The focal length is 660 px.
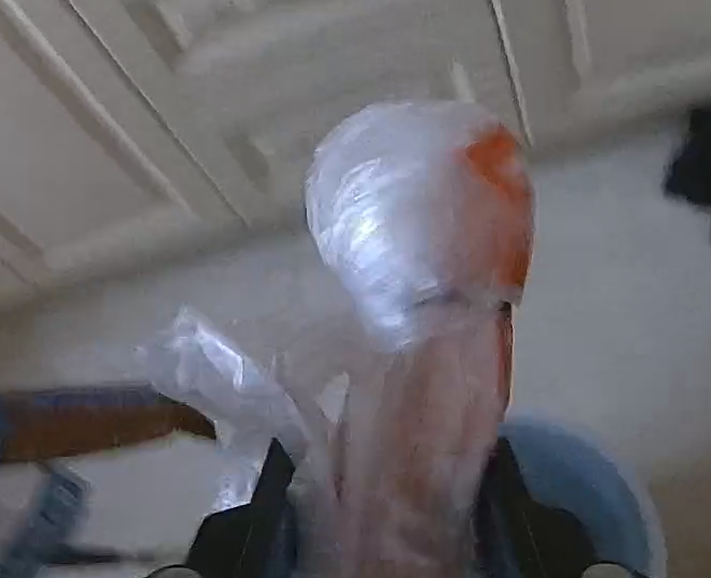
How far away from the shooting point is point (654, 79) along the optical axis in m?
0.741

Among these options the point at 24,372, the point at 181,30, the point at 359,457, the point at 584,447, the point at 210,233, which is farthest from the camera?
the point at 24,372

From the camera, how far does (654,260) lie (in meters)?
0.792

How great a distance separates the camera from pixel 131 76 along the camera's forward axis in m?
0.695

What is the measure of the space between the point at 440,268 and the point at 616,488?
419 mm

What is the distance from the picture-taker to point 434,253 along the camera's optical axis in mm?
107

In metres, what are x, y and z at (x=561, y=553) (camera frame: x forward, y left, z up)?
(0.084, -0.028, -0.037)

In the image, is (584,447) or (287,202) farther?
(287,202)

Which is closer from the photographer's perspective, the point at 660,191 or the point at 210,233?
the point at 660,191

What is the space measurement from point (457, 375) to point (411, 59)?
66.4cm

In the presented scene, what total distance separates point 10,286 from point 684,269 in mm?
1046

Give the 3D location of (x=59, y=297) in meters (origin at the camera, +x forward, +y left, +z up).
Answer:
(1.146, 0.551, -0.016)

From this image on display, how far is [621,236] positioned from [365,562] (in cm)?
81.0

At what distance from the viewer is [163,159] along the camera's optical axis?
0.815 meters

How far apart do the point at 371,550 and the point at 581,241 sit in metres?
0.804

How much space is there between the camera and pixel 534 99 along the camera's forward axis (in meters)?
0.770

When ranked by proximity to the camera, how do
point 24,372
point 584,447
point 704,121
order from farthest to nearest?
point 24,372 > point 704,121 > point 584,447

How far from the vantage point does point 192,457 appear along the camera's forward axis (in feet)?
2.980

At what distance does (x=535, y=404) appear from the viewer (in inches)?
30.01

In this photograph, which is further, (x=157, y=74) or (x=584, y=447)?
(x=157, y=74)

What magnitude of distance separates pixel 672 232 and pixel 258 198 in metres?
0.561

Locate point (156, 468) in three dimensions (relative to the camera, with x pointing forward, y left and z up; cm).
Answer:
(91.6, 29.4, -26.2)

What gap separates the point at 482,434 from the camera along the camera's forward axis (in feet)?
0.343
